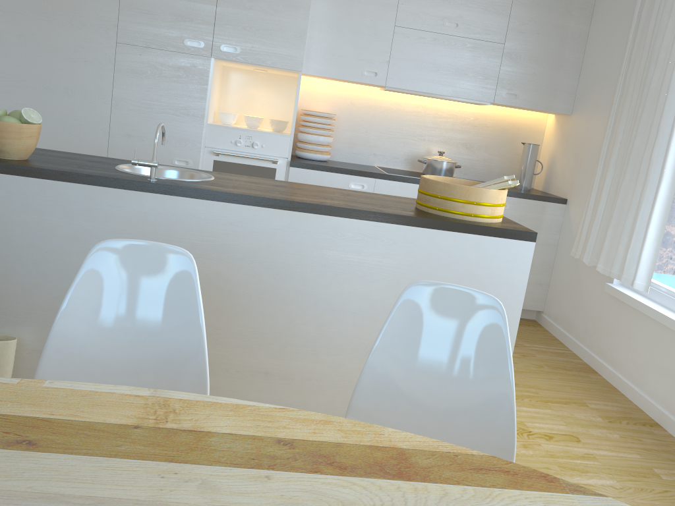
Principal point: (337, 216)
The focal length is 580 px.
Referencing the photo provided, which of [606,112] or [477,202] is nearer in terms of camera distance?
[477,202]

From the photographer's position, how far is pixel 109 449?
2.97 ft

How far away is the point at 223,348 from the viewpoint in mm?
2289

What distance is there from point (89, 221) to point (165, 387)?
0.93 metres

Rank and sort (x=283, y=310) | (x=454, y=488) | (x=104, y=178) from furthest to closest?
1. (x=283, y=310)
2. (x=104, y=178)
3. (x=454, y=488)

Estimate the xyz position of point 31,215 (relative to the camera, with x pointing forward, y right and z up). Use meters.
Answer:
(2.13, -1.12, 0.00)

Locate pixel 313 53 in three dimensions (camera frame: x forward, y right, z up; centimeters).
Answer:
(405, -17, 113)

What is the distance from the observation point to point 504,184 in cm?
233

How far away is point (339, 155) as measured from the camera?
458 centimetres

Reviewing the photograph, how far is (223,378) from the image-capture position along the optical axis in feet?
7.58

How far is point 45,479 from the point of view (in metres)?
0.82

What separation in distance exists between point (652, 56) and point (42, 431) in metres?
3.45

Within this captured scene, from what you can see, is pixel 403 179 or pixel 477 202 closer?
pixel 477 202

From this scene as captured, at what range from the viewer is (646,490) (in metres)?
2.34

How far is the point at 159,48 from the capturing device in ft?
12.4

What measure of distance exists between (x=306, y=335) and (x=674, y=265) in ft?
6.95

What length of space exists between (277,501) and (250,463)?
10 cm

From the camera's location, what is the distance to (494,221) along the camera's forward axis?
7.93 feet

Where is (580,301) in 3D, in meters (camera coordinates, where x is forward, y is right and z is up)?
(3.85, 1.60, -0.56)

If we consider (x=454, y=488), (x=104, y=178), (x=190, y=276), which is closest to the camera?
(x=454, y=488)

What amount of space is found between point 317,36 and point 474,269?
7.72ft

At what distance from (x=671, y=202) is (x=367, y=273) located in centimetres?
182

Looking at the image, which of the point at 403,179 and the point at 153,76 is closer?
the point at 153,76
